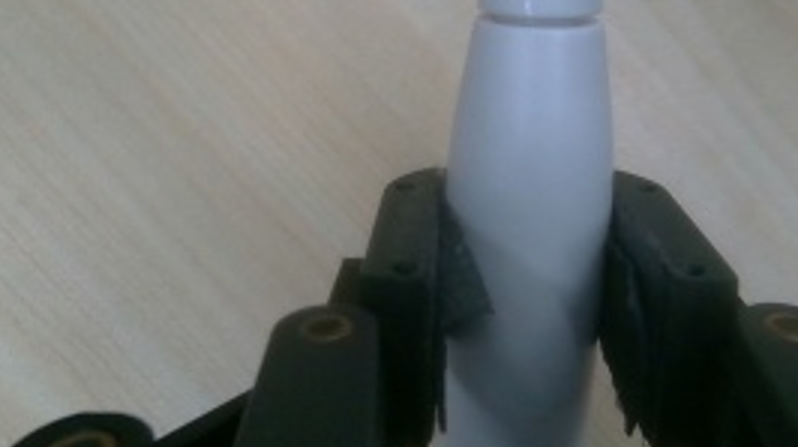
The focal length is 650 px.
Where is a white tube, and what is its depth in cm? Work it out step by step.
Pixel: (532, 142)
Edges: (448, 176), (610, 177)
Apparent span = √((610 - 448)² + (177 - 176)²) = 162 px
Actual span ≈ 2.2 cm
Distance = focal length · actual span / apparent span = 650 · 2.2 / 162 = 8.8 cm
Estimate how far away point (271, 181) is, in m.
0.17
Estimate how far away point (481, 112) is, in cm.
8.6
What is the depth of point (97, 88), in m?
0.17
